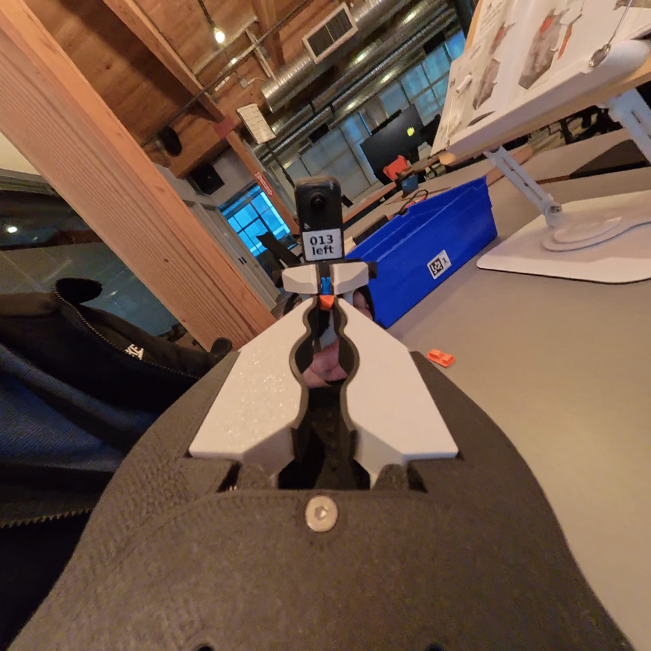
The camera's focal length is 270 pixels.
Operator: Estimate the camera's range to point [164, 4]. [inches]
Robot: 110.5 in.
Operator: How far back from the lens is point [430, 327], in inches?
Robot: Roughly 14.7 in from the viewpoint.
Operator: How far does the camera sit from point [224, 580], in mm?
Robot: Depth: 42 mm.
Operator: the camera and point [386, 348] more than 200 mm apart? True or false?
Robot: false
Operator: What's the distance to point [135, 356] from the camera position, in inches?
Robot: Close to 12.2 in.
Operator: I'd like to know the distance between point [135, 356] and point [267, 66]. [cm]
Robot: That's roughly 527.4 cm.
